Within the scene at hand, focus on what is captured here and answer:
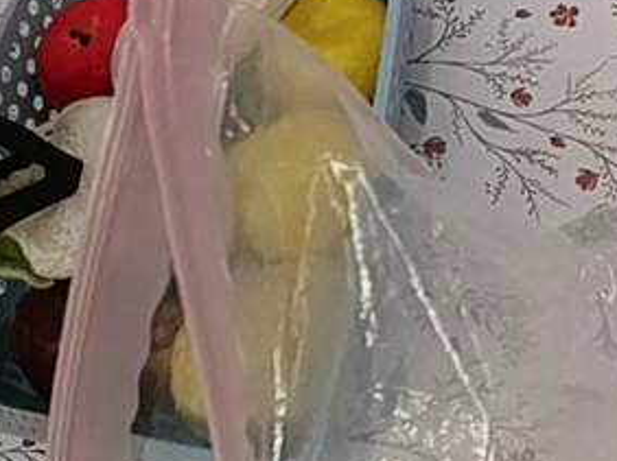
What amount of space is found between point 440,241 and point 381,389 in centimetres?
7.2

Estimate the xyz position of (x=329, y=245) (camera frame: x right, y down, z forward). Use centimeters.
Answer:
(0.9, 0.6, 30.8)

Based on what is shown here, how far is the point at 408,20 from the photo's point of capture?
0.359 metres

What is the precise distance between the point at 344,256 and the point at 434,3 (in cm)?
17.8

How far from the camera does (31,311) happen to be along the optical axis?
1.023ft

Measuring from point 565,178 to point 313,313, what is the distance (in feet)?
0.475

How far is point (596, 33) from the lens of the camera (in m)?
0.377

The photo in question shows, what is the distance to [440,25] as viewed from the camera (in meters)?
0.401

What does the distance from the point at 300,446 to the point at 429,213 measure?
118mm

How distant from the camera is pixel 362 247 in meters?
0.316

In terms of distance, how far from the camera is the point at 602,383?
1.015 ft

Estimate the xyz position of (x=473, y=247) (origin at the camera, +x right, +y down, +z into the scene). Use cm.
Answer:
(7.6, 0.8, 33.7)

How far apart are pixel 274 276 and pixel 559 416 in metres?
0.139

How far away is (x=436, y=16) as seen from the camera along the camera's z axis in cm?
40.3

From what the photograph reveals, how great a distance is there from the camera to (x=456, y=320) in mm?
324

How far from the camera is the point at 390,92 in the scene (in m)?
0.323

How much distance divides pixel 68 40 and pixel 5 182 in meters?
0.123

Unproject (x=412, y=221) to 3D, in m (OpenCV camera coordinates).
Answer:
(0.046, -0.004, 0.328)
